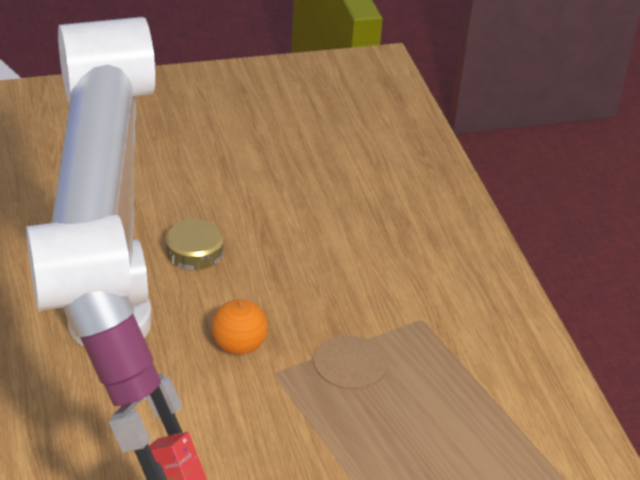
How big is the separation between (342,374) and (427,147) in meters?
0.56

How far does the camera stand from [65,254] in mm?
1407

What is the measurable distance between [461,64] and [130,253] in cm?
196.3

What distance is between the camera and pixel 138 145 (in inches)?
89.46

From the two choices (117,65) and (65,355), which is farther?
(65,355)

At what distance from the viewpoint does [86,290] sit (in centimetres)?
142.1

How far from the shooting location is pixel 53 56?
394.6cm

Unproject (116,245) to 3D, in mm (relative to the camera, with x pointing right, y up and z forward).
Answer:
(-207, -6, 1421)

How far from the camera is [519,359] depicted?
1.94 m

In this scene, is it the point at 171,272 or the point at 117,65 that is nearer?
the point at 117,65

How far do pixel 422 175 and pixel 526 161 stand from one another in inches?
58.65

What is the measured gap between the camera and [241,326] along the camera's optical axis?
1870mm

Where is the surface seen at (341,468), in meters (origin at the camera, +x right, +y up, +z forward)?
(0.027, -0.290, 1.769)

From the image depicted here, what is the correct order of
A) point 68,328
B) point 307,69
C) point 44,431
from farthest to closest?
1. point 307,69
2. point 68,328
3. point 44,431

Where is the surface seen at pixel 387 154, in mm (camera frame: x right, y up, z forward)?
(111, 140, 2294)

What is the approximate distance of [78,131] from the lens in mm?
1492

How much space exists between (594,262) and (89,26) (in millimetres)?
2081

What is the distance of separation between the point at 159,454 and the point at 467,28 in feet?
7.46

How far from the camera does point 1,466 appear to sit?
1739mm

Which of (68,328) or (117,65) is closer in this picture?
(117,65)

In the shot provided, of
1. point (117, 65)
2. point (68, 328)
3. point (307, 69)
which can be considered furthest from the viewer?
point (307, 69)

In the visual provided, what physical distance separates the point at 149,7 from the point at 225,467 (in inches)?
104.11

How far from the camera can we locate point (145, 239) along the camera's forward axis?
2.09 metres
